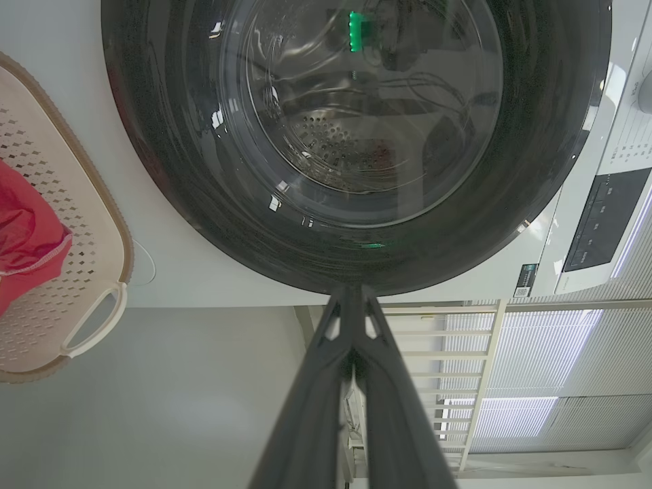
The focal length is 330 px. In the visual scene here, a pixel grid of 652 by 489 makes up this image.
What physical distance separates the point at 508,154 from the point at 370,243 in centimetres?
19.5

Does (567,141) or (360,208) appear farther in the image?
(360,208)

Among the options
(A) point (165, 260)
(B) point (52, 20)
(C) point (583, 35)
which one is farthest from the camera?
(A) point (165, 260)

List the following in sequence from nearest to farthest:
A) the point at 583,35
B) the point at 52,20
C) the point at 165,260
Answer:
the point at 583,35, the point at 52,20, the point at 165,260

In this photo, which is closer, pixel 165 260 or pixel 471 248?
pixel 471 248

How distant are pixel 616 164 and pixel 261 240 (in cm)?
45.8

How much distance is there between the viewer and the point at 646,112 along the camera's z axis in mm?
322

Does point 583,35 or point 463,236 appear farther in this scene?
point 463,236

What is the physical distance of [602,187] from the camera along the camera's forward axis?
38.3 centimetres

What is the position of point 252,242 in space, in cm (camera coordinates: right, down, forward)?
(-9.4, -0.2, 44.5)

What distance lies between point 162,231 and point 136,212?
41 mm

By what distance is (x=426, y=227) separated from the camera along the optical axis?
0.407m

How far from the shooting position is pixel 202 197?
41.6cm

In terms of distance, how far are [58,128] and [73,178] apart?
0.197ft

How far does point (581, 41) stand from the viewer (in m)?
0.256

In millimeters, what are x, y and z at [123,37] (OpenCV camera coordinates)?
(-191, -196, 320)

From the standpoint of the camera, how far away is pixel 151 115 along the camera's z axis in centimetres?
36.3

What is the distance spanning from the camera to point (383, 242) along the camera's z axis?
43.1 cm

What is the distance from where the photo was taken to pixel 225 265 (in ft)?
1.700

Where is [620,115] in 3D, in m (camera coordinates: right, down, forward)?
(0.333, -0.147, 0.331)

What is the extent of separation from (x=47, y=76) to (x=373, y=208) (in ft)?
1.330

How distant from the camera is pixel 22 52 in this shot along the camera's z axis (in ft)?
1.214

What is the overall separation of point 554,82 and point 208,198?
392 mm
